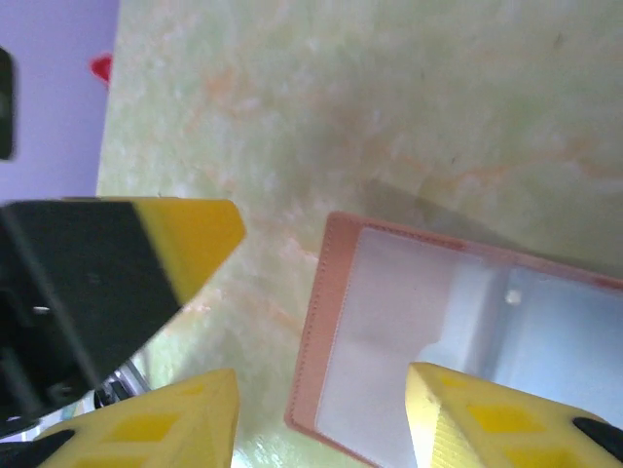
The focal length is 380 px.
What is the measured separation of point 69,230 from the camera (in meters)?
0.107

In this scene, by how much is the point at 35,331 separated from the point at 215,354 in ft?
0.602

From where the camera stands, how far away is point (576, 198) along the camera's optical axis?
0.424ft

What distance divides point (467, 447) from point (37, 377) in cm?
11.8

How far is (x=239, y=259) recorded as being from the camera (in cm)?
26.4

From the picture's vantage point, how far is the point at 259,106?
0.253m

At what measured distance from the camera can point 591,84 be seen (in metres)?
0.127

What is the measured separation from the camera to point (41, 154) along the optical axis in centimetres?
48.2

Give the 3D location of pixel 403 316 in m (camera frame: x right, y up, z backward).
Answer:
(0.041, -0.037, -0.173)

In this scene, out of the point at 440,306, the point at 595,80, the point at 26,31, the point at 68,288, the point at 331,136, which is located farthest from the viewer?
the point at 26,31

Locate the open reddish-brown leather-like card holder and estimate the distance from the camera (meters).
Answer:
[389,341], 0.178 meters

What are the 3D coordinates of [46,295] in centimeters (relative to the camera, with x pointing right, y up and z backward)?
(-7.4, -1.7, -10.3)

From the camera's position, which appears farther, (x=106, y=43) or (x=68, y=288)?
(x=106, y=43)

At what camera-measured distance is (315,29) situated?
218 millimetres

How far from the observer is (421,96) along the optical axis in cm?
17.1

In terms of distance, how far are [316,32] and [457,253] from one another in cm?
14.9

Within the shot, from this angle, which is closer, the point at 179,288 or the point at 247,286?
the point at 179,288

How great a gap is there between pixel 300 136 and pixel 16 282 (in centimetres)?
15.8
